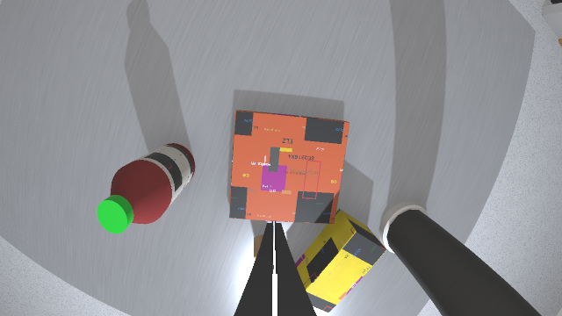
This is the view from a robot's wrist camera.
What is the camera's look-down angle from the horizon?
77 degrees
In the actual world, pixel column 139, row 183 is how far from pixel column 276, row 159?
18 centimetres
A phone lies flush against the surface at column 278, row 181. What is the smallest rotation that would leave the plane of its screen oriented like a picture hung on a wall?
90 degrees
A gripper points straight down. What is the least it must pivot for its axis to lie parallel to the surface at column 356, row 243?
90 degrees
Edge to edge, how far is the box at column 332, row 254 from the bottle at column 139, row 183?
21 centimetres
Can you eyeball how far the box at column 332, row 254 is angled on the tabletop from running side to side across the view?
55 degrees
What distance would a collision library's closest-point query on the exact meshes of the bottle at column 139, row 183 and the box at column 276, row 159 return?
5 centimetres
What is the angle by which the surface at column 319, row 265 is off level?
89 degrees
